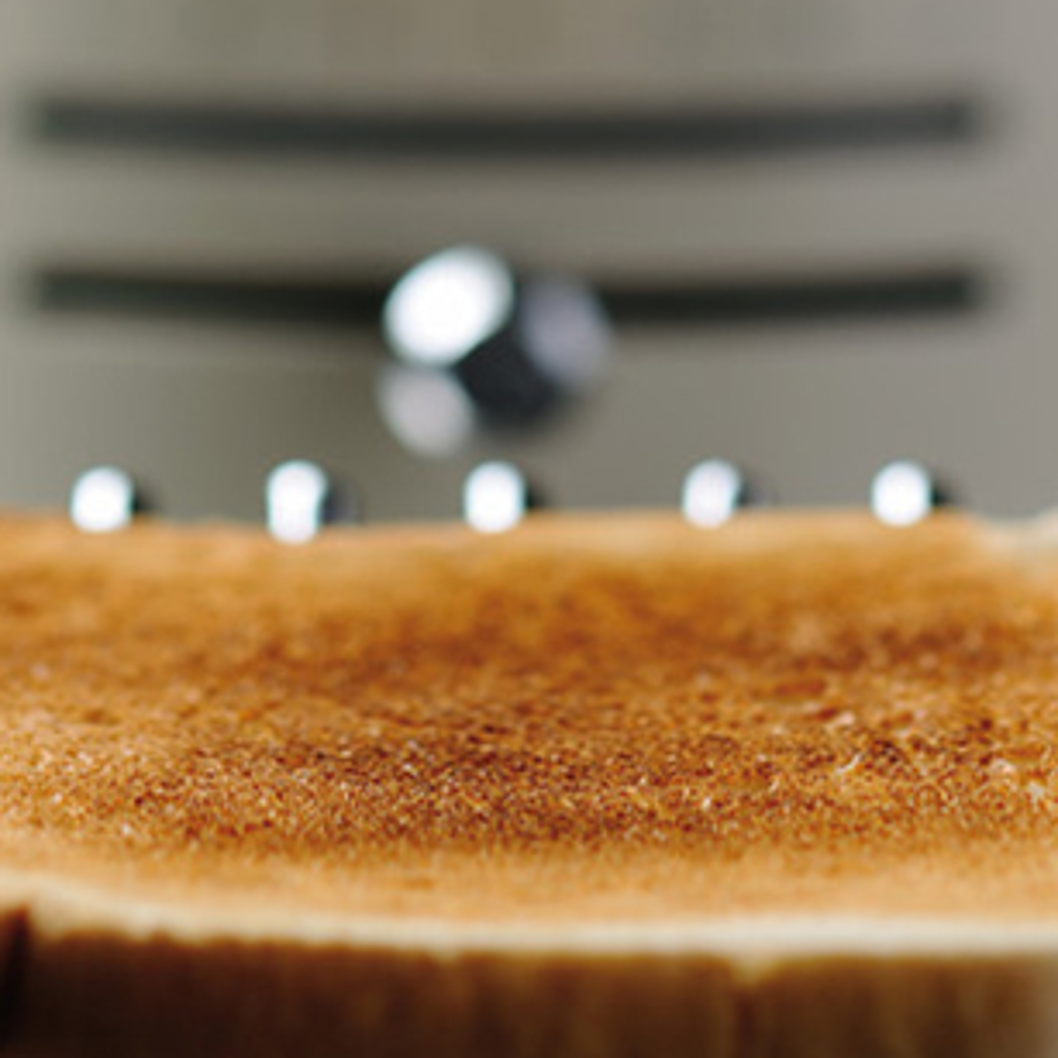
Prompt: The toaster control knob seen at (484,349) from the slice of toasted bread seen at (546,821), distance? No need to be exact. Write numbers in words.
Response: one hundred forty-seven millimetres

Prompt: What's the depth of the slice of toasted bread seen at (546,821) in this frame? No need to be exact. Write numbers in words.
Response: four hundred thirteen millimetres

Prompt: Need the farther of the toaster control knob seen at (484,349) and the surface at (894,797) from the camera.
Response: the toaster control knob seen at (484,349)

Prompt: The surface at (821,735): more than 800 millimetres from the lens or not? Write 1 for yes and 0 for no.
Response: 0

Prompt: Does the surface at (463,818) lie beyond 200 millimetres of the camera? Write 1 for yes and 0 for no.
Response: 1

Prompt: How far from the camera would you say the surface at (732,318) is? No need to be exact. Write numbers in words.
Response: five hundred sixty-eight millimetres

